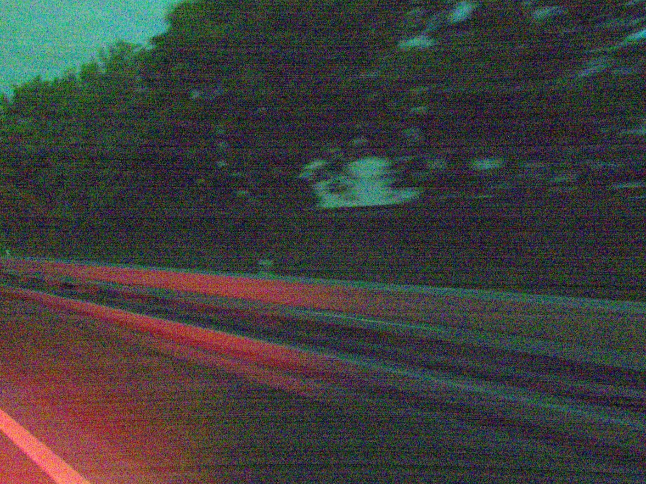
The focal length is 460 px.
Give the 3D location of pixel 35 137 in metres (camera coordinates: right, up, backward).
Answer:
(-24.04, 8.49, -37.97)

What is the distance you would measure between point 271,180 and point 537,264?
1276 centimetres

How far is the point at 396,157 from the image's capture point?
18982mm

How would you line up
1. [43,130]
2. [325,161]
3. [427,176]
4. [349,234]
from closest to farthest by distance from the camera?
[427,176] → [349,234] → [325,161] → [43,130]

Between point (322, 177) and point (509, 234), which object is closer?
point (509, 234)

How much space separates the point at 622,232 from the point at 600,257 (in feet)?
3.44

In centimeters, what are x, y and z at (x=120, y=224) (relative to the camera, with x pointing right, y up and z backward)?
(-1554, 134, -3522)

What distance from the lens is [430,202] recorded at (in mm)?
18542

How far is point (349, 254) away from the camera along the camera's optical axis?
21307 millimetres

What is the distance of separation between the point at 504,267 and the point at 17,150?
4248cm

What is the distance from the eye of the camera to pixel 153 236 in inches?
1275

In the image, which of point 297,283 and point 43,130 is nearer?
point 297,283

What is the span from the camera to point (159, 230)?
32.0 m

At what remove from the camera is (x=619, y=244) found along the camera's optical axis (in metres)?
14.3

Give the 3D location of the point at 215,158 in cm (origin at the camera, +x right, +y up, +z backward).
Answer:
(-594, 450, -2515)

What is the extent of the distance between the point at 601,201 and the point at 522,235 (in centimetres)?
312

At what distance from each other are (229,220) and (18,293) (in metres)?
21.6

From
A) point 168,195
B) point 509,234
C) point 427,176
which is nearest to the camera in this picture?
point 509,234

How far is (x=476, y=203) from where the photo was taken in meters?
16.8

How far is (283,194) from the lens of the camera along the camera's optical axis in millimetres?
23306

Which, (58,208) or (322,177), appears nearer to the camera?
(322,177)

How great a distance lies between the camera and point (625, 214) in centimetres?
1448

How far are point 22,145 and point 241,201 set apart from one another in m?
27.6
